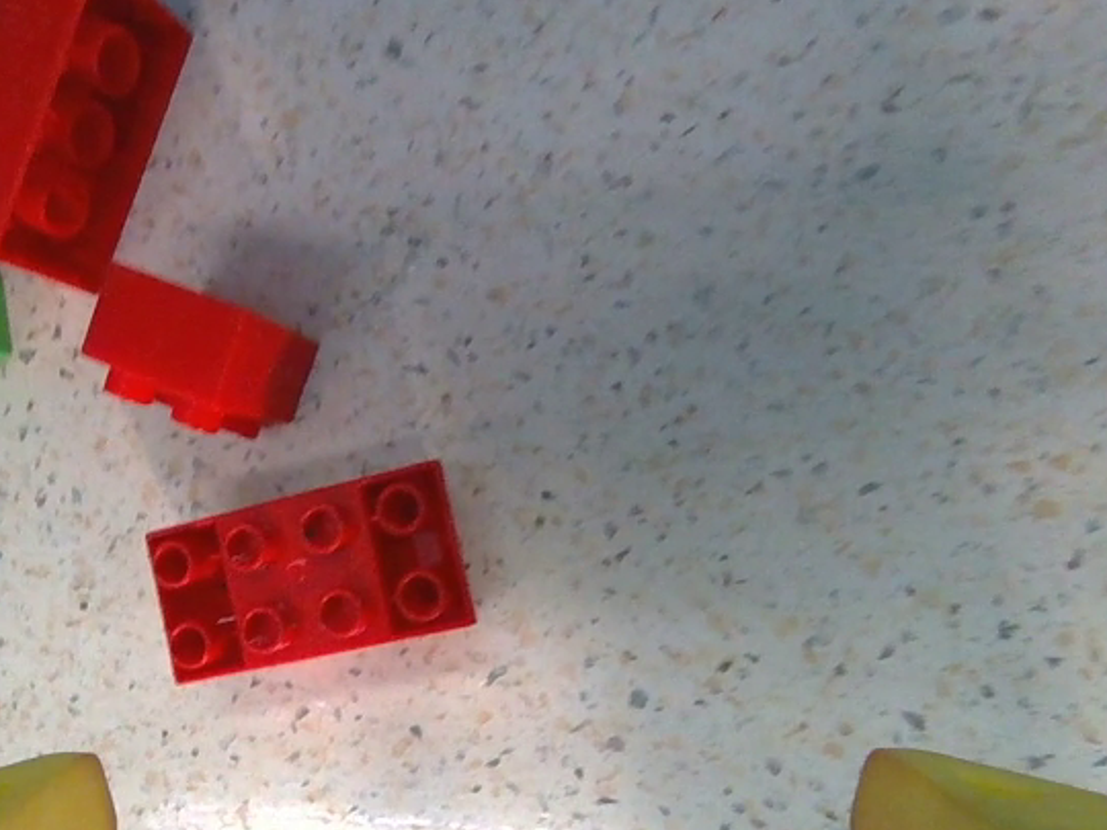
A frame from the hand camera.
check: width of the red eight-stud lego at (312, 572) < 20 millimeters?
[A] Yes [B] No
B
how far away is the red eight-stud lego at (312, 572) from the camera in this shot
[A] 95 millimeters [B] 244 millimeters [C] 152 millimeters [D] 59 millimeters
C
